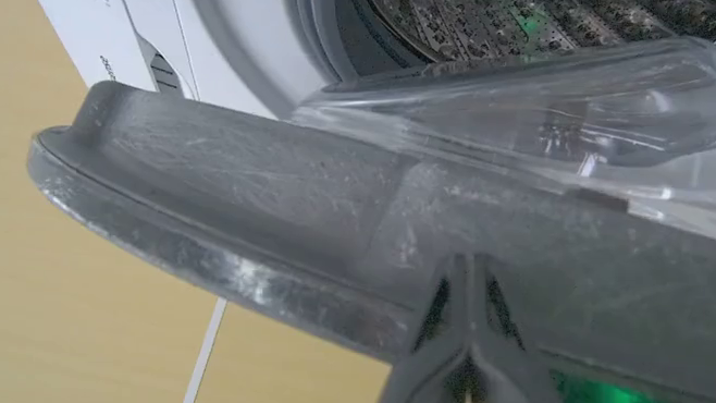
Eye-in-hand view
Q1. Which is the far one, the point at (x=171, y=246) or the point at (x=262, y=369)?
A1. The point at (x=262, y=369) is further.

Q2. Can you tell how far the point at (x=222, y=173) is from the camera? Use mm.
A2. That's 148 millimeters.

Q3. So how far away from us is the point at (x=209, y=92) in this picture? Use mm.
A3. About 476 millimeters from the camera.

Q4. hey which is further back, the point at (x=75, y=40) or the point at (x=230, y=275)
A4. The point at (x=75, y=40) lies farther out.

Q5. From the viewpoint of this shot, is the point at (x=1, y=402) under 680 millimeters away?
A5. no

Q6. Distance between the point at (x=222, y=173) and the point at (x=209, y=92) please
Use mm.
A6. They're about 349 millimeters apart.

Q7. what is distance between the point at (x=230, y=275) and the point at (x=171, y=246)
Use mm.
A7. The distance is about 18 millimeters.

